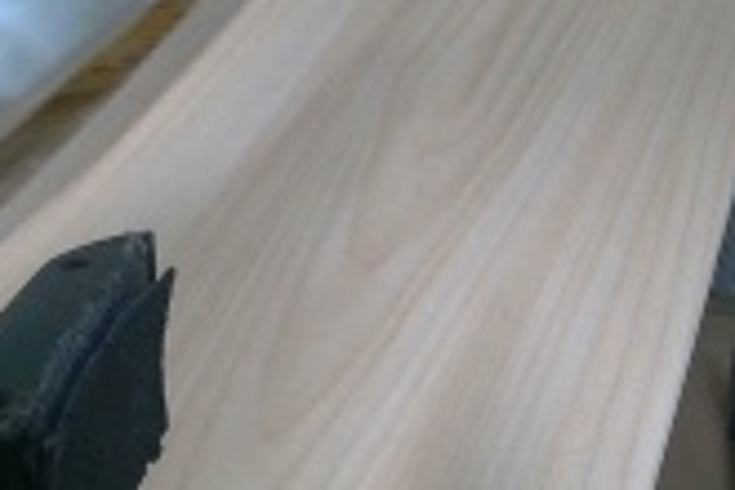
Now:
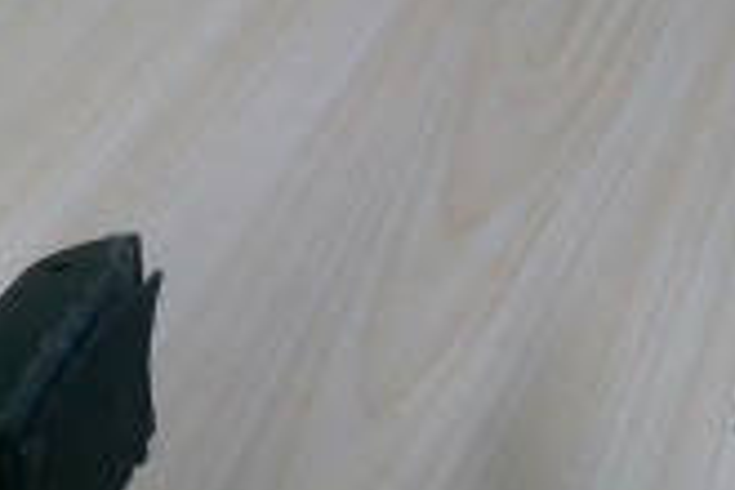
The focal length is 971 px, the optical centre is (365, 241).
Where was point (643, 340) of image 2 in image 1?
[526, 374]
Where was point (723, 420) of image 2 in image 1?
[598, 445]
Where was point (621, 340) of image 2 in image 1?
[505, 373]
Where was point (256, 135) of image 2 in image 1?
[177, 176]
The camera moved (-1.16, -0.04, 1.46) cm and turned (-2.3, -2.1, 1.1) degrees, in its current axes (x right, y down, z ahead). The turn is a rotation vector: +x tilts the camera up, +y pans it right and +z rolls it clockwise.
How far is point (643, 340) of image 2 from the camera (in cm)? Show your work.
Match in image 1: (526, 374)
Lens distortion: small
With the camera's turn undone = (526, 374) rotated by (2.3, 2.1, -1.1) degrees = (564, 332)
Disparity in x = 564 - 643 = -79 px
Pixels from centre = 564 - 365 = 199 px
Depth = (focal length * move right - pixels from centre * move ahead) / disparity = (971 * (-1.16) - 199 * 1.46) / (-79) = (-1126.36 - 290.54) / (-79) = -1416.9 / (-79) = 17.9 cm
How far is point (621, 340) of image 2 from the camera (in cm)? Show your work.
Match in image 1: (505, 373)
Lens distortion: small
With the camera's turn undone = (505, 373) rotated by (2.3, 2.1, -1.1) degrees = (543, 331)
Disparity in x = 543 - 621 = -78 px
Pixels from centre = 543 - 365 = 178 px
Depth = (focal length * move right - pixels from centre * move ahead) / disparity = (971 * (-1.16) - 178 * 1.46) / (-78) = (-1126.36 - 259.88) / (-78) = -1386.24 / (-78) = 17.8 cm
